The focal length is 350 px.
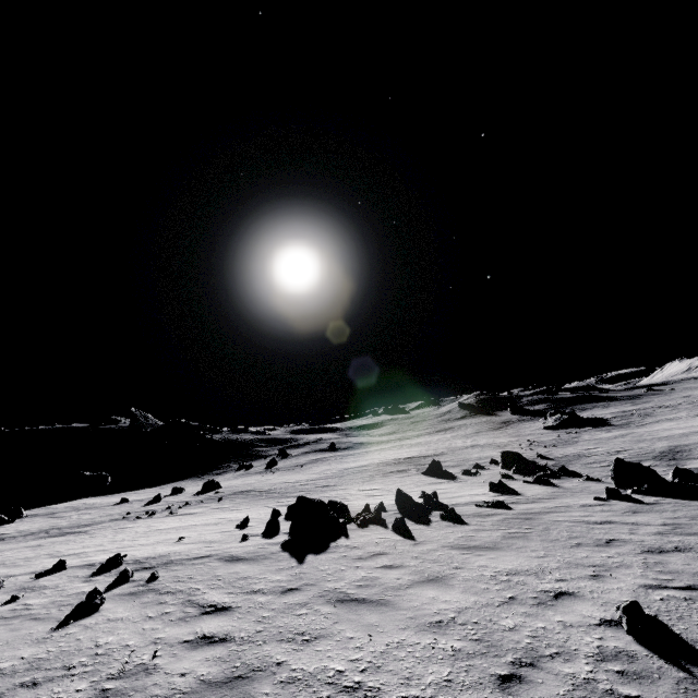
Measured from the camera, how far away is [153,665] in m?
4.40

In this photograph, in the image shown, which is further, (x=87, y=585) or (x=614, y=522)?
(x=614, y=522)

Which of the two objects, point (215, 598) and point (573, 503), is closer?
point (215, 598)

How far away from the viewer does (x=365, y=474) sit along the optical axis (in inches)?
1282

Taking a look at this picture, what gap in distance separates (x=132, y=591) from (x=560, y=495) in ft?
53.6

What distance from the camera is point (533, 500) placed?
1505 cm

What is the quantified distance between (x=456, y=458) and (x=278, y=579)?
31.1m

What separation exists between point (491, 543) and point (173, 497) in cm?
3369

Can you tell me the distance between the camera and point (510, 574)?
22.9 feet

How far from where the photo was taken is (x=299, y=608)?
588cm

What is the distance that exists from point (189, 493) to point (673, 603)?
39890mm

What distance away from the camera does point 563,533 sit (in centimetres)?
966

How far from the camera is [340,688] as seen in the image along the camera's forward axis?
3.84 m

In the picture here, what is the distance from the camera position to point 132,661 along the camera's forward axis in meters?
4.51

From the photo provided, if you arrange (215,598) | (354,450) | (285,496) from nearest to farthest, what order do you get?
1. (215,598)
2. (285,496)
3. (354,450)

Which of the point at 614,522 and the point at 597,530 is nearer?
the point at 597,530

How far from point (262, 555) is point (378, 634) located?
5145 mm

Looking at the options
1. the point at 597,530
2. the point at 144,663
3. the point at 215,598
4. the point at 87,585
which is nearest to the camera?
the point at 144,663

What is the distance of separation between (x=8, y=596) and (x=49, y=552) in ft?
23.7

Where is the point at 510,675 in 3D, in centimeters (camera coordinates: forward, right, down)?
(395, 183, 370)

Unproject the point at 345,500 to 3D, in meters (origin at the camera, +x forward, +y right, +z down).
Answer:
(20.00, -0.22, 8.66)

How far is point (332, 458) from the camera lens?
2124 inches

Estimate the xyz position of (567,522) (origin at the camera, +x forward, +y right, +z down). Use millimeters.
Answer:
(10797, 6765, 5382)
